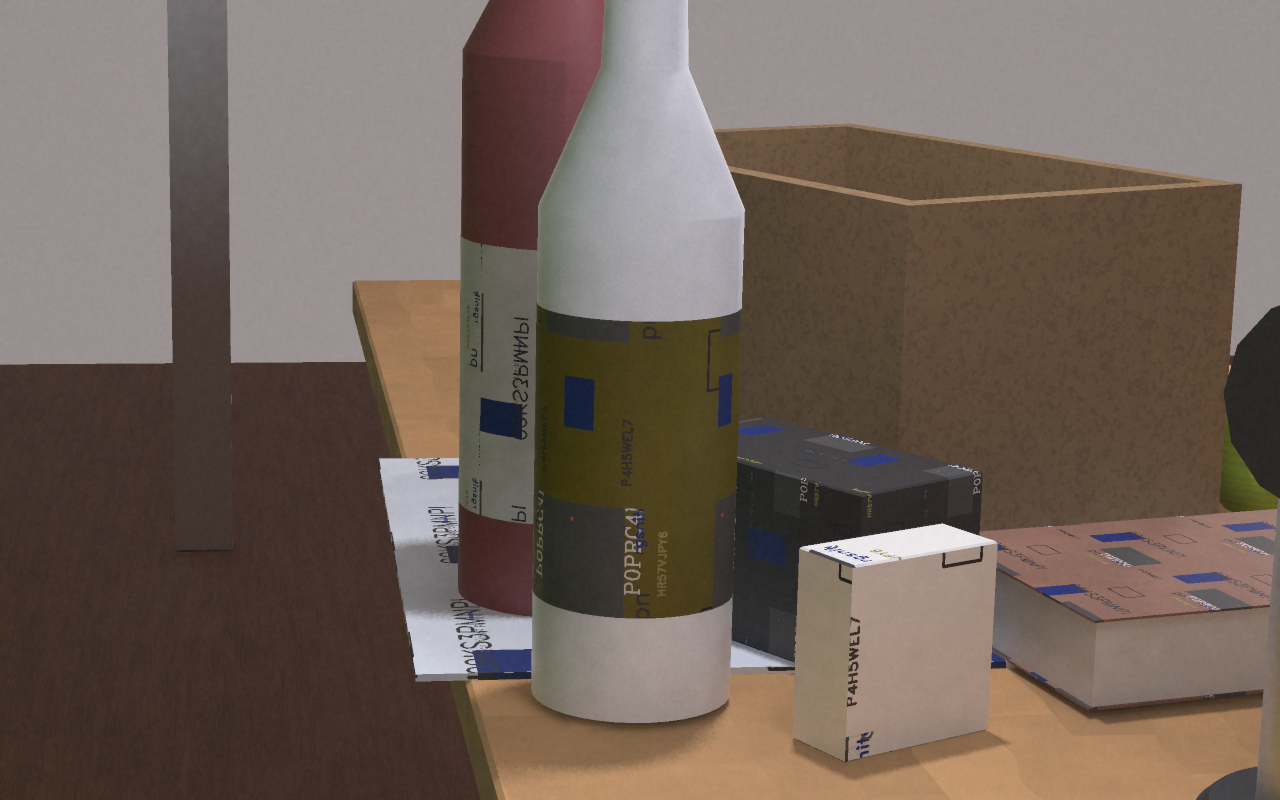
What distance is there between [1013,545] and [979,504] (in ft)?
0.16

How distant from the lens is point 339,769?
3.11 metres

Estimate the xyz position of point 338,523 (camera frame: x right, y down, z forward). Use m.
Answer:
(-0.509, 0.208, 4.277)

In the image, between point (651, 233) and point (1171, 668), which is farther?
point (1171, 668)

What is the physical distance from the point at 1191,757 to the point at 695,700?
0.595ft

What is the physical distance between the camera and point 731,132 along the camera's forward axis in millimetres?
1375

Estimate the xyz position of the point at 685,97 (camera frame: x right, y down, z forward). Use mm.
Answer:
(16, -109, 911)

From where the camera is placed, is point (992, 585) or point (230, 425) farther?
point (230, 425)

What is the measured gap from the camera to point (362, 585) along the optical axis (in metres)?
3.91

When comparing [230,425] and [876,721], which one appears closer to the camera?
[876,721]

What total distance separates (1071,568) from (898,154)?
41.2 cm

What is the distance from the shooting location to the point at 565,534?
92.8cm

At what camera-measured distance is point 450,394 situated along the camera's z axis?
4.993ft

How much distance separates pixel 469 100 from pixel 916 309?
21.3cm

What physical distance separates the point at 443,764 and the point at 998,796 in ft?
7.60

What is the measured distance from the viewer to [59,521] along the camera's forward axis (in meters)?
4.25

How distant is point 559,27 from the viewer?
1019 mm

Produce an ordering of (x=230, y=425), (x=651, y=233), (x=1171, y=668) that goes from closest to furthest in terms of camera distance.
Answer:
(x=651, y=233)
(x=1171, y=668)
(x=230, y=425)

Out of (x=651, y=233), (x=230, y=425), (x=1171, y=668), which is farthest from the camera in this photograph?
(x=230, y=425)

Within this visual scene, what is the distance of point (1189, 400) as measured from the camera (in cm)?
119.6

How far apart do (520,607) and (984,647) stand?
22.0 cm

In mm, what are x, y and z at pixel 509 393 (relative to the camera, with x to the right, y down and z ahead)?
(-54, -3, 1048)

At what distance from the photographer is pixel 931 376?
1106mm
